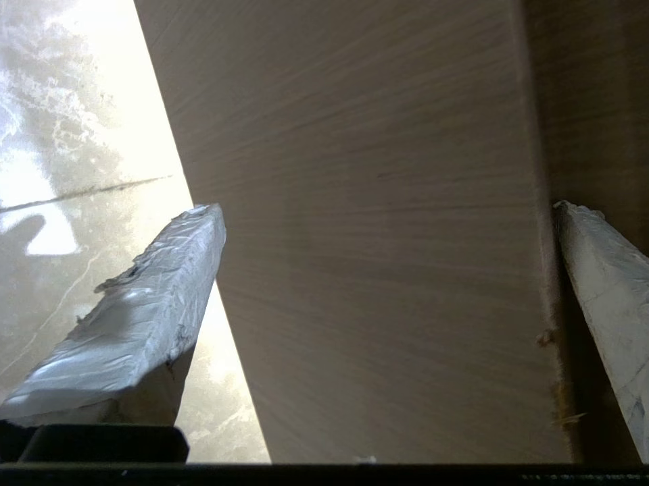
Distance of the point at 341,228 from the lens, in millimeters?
Around 172 mm.
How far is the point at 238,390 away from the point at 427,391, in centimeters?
It's about 36.8 cm.
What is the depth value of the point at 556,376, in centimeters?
The depth is 11.7 cm.
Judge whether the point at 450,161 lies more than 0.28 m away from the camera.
no
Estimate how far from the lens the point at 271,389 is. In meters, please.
It's roughly 0.277 m from the lens.
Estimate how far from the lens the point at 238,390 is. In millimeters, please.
488 mm from the camera.
